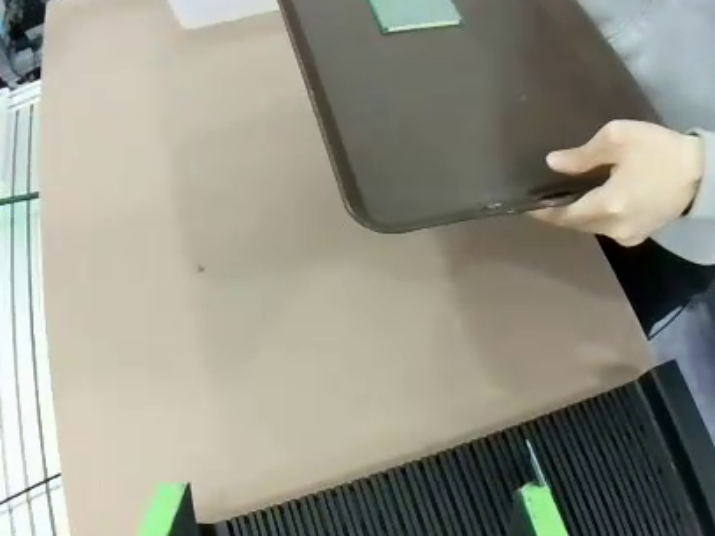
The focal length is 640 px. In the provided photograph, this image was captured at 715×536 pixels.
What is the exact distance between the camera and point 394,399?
0.58 m

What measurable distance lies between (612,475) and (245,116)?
1.879 ft

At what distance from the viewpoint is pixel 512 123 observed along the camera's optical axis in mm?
514

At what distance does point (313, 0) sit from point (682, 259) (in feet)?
1.62

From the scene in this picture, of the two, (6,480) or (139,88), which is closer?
(6,480)

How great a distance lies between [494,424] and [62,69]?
0.76 metres

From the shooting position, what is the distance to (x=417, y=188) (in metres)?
0.48

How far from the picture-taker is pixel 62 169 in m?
0.73

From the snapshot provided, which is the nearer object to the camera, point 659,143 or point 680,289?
point 659,143

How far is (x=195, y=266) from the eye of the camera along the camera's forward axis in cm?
65.4

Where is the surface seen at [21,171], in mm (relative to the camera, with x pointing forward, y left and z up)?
(920, 543, 168)

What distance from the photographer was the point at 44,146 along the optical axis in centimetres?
75.6

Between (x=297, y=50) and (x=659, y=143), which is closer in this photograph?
(x=659, y=143)

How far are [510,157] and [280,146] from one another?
31.8cm

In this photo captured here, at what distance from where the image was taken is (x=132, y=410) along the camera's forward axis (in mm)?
579

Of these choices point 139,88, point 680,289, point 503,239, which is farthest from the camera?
point 139,88

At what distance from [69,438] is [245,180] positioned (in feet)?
1.12

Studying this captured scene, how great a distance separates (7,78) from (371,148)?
198.0cm

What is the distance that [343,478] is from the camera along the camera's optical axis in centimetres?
54.2

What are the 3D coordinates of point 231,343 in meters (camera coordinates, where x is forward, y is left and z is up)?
(0.610, 0.125, -0.074)

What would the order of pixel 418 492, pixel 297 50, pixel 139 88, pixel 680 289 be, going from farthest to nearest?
pixel 139 88, pixel 680 289, pixel 297 50, pixel 418 492

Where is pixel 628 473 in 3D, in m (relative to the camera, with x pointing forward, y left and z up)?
(0.513, -0.247, -0.181)

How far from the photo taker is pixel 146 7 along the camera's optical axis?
2.888ft
